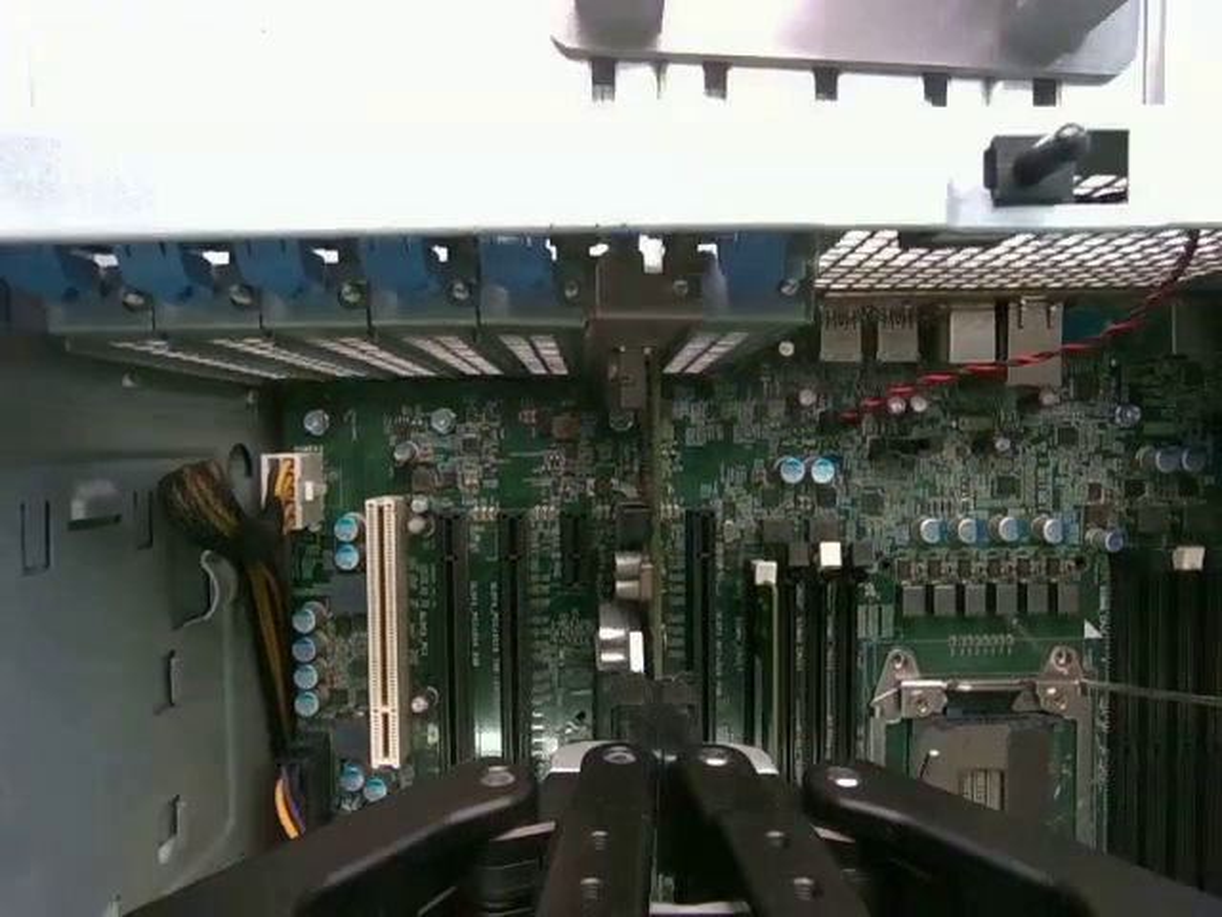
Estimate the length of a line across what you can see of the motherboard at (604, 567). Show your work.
Real span ~ 27.6 cm
Edges: (293, 553), (1113, 590)
Span in the image = sqrt((1113 - 293)**2 + (590 - 553)**2) = 821 px
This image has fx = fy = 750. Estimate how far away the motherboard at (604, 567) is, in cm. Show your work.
Distance from the camera = focal length * real span / span in the image = 750 * 27.6 / 821 = 25.2 cm
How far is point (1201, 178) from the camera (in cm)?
10.0
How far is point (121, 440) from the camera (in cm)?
17.4
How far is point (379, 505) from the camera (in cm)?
23.4
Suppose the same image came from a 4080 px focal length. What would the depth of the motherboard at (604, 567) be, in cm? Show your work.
Distance from the camera = focal length * real span / span in the image = 4080 * 27.6 / 821 = 137.2 cm
